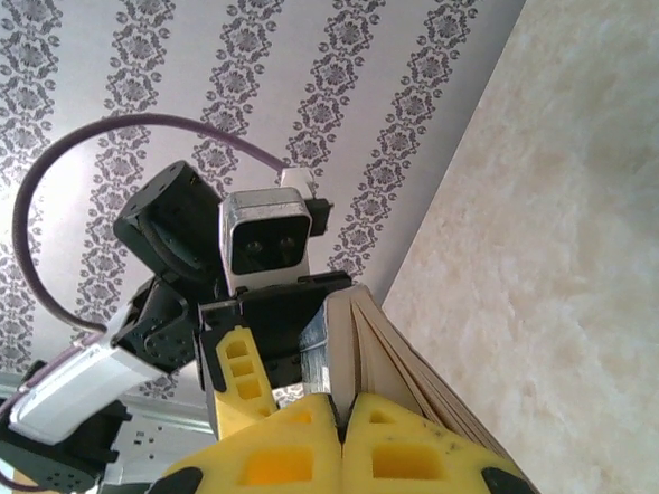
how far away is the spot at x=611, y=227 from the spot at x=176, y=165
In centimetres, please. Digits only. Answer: 33.7
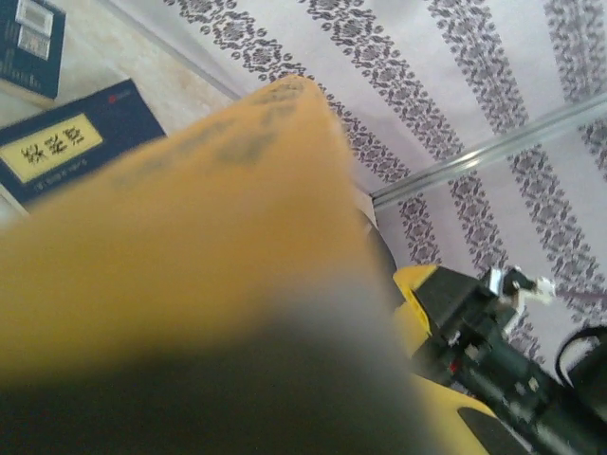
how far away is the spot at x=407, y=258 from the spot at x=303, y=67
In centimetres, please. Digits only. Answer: 51.5
